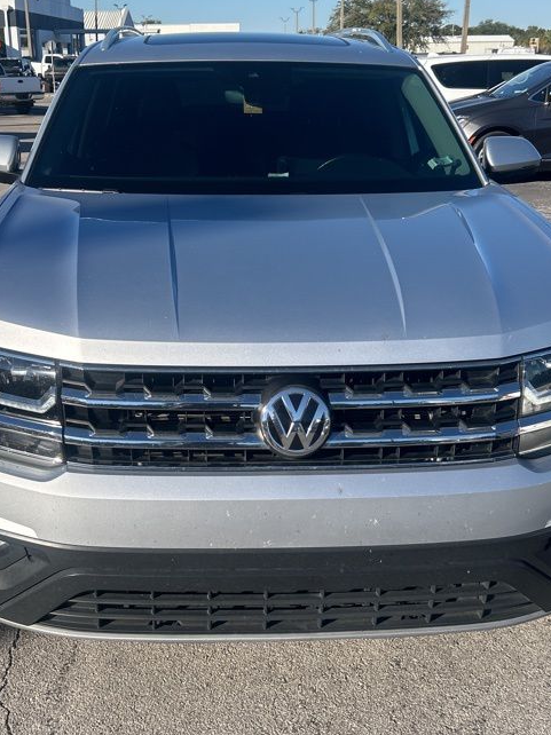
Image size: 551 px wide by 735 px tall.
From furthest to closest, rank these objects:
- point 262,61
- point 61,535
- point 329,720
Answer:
point 262,61 → point 329,720 → point 61,535

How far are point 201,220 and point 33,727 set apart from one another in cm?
152

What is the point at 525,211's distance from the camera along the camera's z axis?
130 inches

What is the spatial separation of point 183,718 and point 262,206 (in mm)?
1580

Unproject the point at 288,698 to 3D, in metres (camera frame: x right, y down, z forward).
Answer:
(0.03, 0.91, 2.70)

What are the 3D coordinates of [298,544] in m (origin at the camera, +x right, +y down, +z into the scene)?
(0.05, 0.40, 2.22)

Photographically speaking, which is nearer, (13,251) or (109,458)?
(109,458)

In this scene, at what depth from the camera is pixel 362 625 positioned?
236 cm

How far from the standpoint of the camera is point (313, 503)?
2207 millimetres

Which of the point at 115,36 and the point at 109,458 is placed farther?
the point at 115,36

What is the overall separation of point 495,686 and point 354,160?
1969 mm

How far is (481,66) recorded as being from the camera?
17301 millimetres

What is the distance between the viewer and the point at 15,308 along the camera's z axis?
2.39 meters

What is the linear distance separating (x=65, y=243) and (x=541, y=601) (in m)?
1.62

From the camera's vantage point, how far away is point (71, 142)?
373cm

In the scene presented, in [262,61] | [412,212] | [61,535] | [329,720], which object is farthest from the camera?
[262,61]

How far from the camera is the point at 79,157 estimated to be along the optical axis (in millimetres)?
3647

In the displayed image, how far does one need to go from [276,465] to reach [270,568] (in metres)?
0.23

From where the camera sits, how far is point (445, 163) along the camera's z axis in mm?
3792

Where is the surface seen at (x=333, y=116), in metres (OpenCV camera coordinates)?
(0.24, -1.04, 3.93)

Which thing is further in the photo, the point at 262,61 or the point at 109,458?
the point at 262,61

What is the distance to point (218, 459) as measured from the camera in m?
2.27

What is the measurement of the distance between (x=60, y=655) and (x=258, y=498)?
1.03 m
